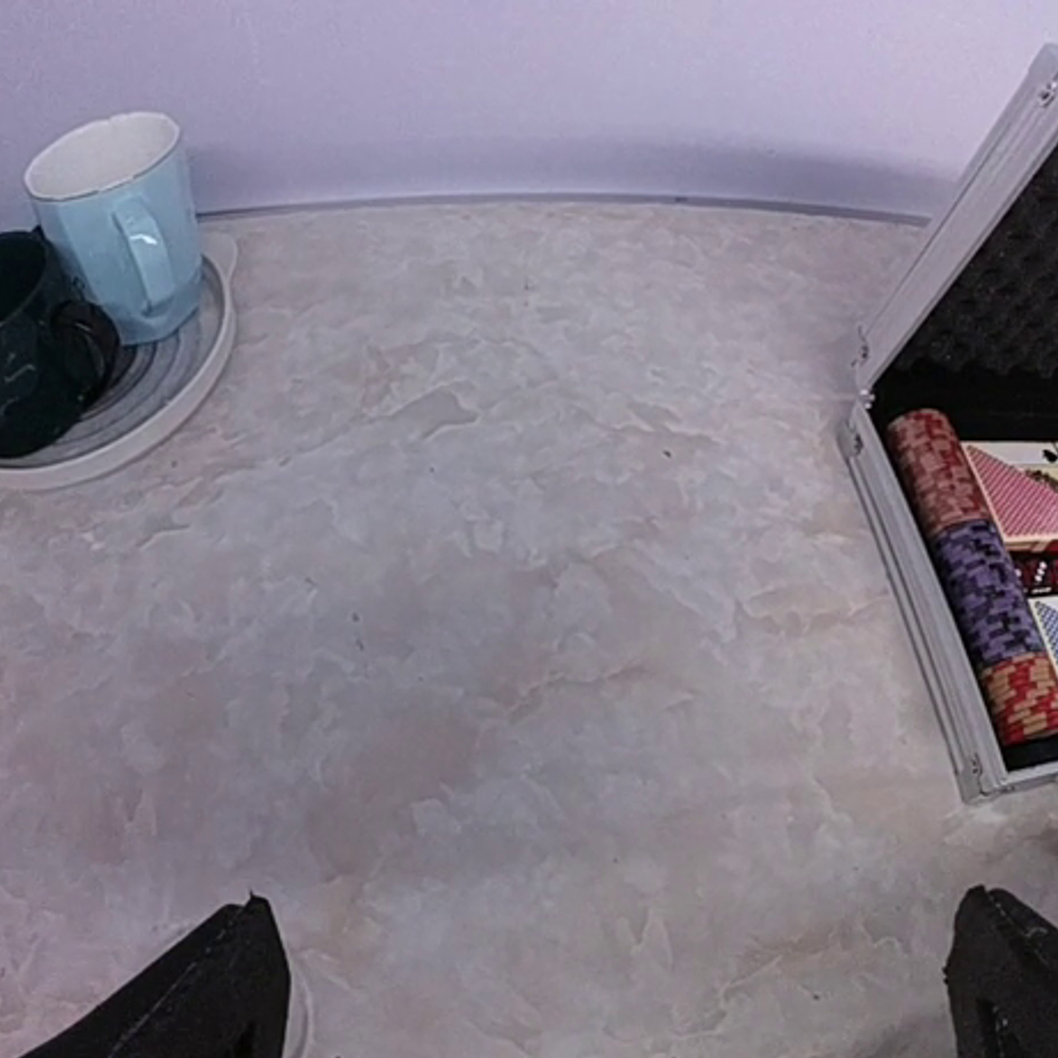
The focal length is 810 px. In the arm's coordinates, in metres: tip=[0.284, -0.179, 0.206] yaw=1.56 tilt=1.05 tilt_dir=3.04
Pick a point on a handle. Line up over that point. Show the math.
Handle: pixel (145, 239)
Where the gripper would land: (526, 1004)
Error right in the image: about -0.190 m
Error up in the image: about 0.281 m
Image right, in the arm's axes = (cos(yaw), sin(yaw)) = (cos(1.56), sin(1.56)) = (0.011, 1.000)
Image up, in the arm's axes = (-sin(yaw), cos(yaw)) = (-1.000, 0.011)
Move = error right * image right + error up * image up = -0.190 * (0.011, 1.000) + 0.281 * (-1.000, 0.011) = (-0.283, -0.187) m
Goal = tip + move = (0.284, -0.179) + (-0.283, -0.187) = (0.001, -0.366) m
Distance to move = sqrt((-0.283)^2 + (-0.187)^2) = 0.339 m
Lined up to begin with (within 0.02 m)? 0.339 >= 0.02, so no
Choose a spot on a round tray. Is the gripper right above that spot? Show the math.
Round tray: pixel (159, 384)
Where the gripper would land: (526, 1004)
Error right in the image: about -0.204 m
Error up in the image: about 0.276 m
Image right, in the arm's axes = (cos(yaw), sin(yaw)) = (cos(1.56), sin(1.56)) = (0.011, 1.000)
Image up, in the arm's axes = (-sin(yaw), cos(yaw)) = (-1.000, 0.011)
Move = error right * image right + error up * image up = -0.204 * (0.011, 1.000) + 0.276 * (-1.000, 0.011) = (-0.278, -0.201) m
Goal = tip + move = (0.284, -0.179) + (-0.278, -0.201) = (0.006, -0.380) m
Distance to move = sqrt((-0.278)^2 + (-0.201)^2) = 0.343 m
Lined up (within 0.02 m)? 0.343 >= 0.02, so no
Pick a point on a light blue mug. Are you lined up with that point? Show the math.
Light blue mug: pixel (109, 189)
Where the gripper would land: (526, 1004)
Error right in the image: about -0.209 m
Error up in the image: about 0.291 m
Image right, in the arm's axes = (cos(yaw), sin(yaw)) = (cos(1.56), sin(1.56)) = (0.011, 1.000)
Image up, in the arm's axes = (-sin(yaw), cos(yaw)) = (-1.000, 0.011)
Move = error right * image right + error up * image up = -0.209 * (0.011, 1.000) + 0.291 * (-1.000, 0.011) = (-0.293, -0.206) m
Goal = tip + move = (0.284, -0.179) + (-0.293, -0.206) = (-0.009, -0.385) m
Distance to move = sqrt((-0.293)^2 + (-0.206)^2) = 0.358 m
Lined up (within 0.02 m)? 0.358 >= 0.02, so no
